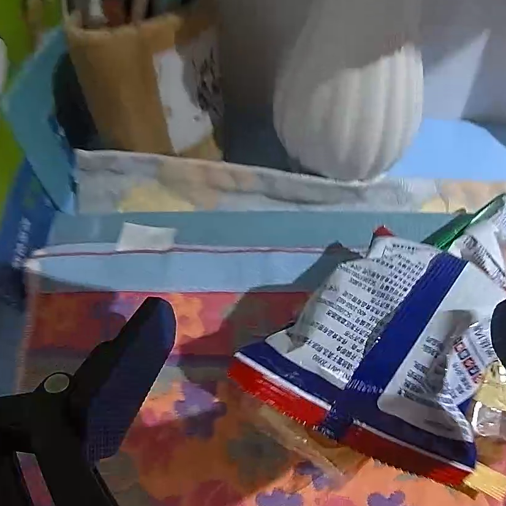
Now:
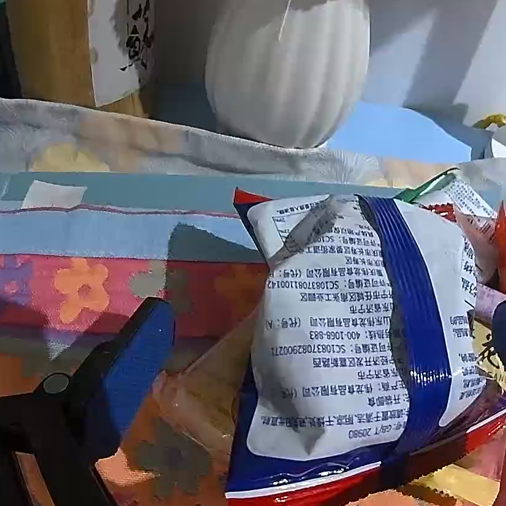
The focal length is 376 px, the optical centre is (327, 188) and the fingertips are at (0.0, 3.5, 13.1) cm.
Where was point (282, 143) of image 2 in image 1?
[348, 177]
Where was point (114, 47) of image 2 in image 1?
[185, 101]
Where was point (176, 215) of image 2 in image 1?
[259, 253]
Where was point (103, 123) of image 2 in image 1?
[183, 168]
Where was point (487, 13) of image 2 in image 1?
out of view
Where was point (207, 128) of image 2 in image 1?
[279, 167]
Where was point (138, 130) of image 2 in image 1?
[216, 172]
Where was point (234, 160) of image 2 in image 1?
[306, 194]
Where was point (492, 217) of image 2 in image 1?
out of view
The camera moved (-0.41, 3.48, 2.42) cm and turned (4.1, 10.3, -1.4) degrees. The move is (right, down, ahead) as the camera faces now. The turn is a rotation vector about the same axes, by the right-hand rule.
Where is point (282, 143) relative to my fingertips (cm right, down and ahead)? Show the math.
In image 1: (348, 177)
Lens distortion: small
With the camera's turn undone = (348, 177) rotated by (-4.1, -10.3, 1.4) degrees = (280, 204)
Shift in y = 204 - 143 = 61 px
Pixels from centre = 204 - 188 = 16 px
Depth = (focal length × move down - pixels from centre × move ahead) / shift = (376 × 3.48 - 16 × 2.42) / 61 = (1308.48 - 38.72) / 61 = 1269.76 / 61 = 20.8 cm
Right of the camera = (x - centre x) × depth / focal length = (282 - 327) × 20.8 / 376 = -2.5 cm
Down from the camera = (y - centre y) × depth / focal length = (143 - 188) × 20.8 / 376 = -2.5 cm
Offset = (right, down, depth) - fingertips = (-2.5, -2.5, 20.8) - (0.0, 3.5, 13.1) = (-2.5, -6.0, 7.7) cm
Between the fingers? no
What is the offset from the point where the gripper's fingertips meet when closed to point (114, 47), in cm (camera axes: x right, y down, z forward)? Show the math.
In image 1: (185, 101)
Lens distortion: too large to triangulate
Estimated depth ≈ 16.0 cm
Right of the camera ≈ -10.9 cm
Down from the camera ≈ -7.2 cm
Offset = (right, down, depth) - fingertips = (-10.9, -7.2, 16.0) - (0.0, 3.5, 13.1) = (-10.9, -10.7, 2.9) cm
Between the fingers? no
